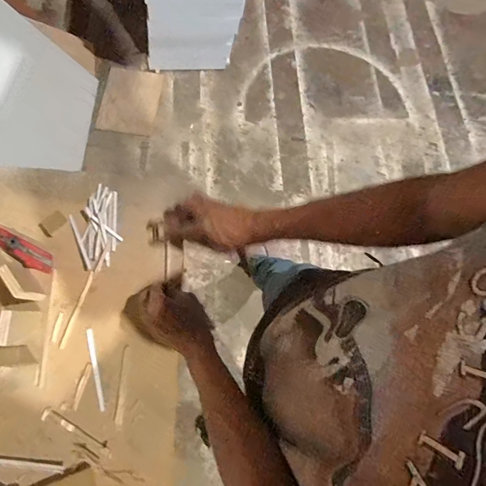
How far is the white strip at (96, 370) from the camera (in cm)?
53.4
